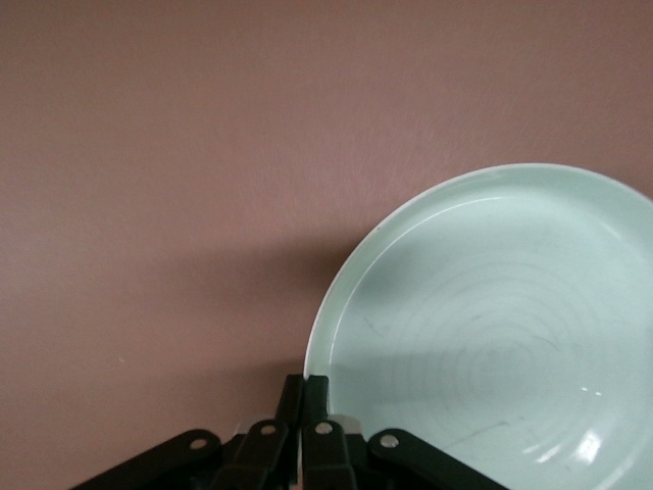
Is it more than 300 mm from the camera to the spot at pixel (541, 137)? no
Which is closest to the camera between the spot at pixel (90, 427) and the spot at pixel (368, 89)? Reply in plain English. Comparing how far the spot at pixel (90, 427) and the spot at pixel (368, 89) are from the camera, the nearer is the spot at pixel (368, 89).
What is the depth value of the spot at pixel (212, 258)? Answer in mm. Reply in plain English. Measured from the camera, the spot at pixel (212, 258) is 201 mm away.
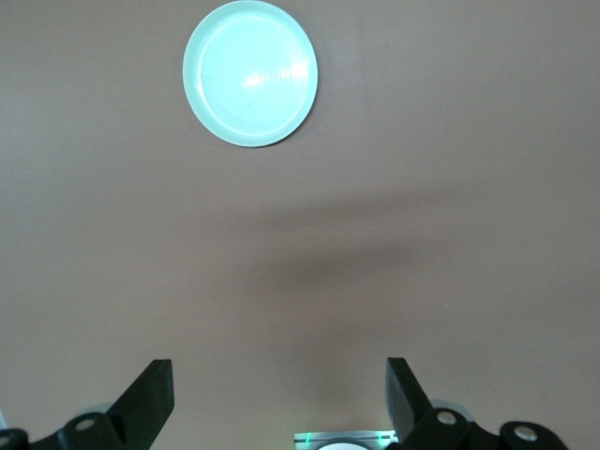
Is it more than 600 mm from the camera to the spot at pixel (494, 82)? no
What is the depth value of the spot at pixel (497, 301)? Answer in mm. Reply in plain English. Measured from the camera, the spot at pixel (497, 301) is 557 mm away.
